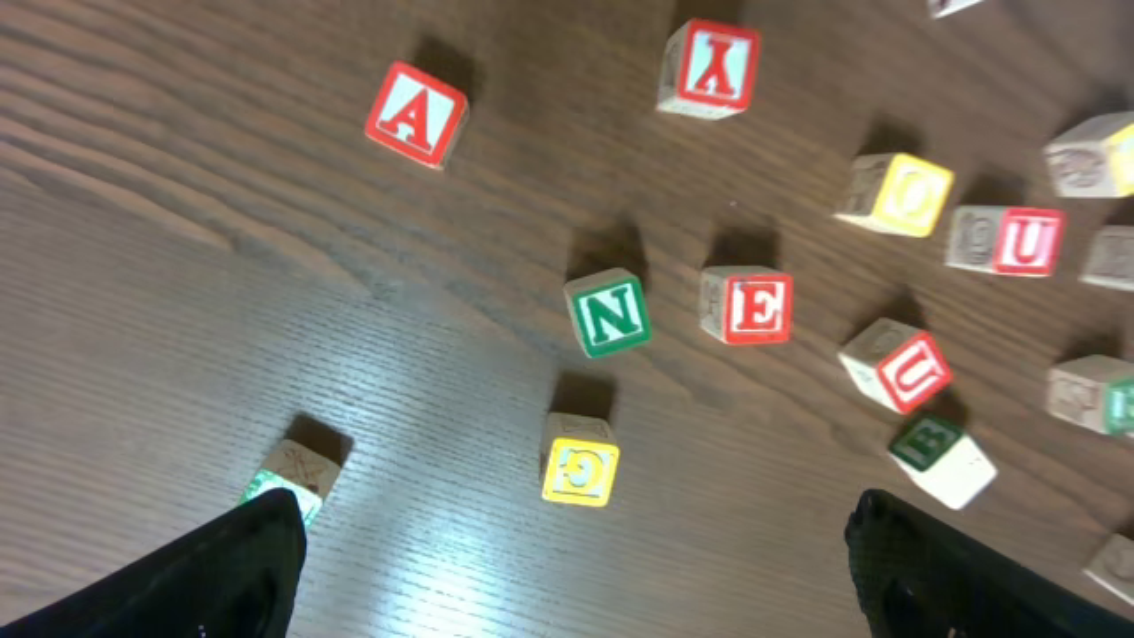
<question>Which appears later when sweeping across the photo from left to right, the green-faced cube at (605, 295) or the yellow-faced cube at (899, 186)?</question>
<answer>the yellow-faced cube</answer>
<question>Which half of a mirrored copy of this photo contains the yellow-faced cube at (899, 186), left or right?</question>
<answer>left</answer>
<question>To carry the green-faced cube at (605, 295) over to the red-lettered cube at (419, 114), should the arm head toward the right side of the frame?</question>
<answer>no</answer>
